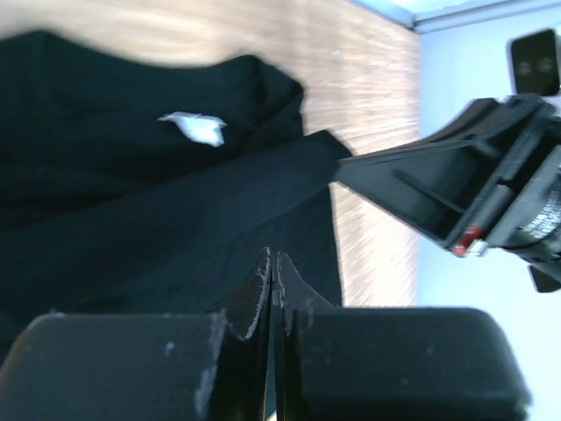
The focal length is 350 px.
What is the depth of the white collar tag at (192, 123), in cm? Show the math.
Actual size ≈ 1.6 cm
Opposite edges: (189, 138), (195, 114)
Apparent size = √((195 - 189)² + (138 - 114)²) = 25 px
Distance from the camera = focal length · actual size / apparent size = 350 · 1.6 / 25 = 22.4 cm
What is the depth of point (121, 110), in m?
0.171
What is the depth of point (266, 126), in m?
0.255
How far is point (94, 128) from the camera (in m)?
0.161
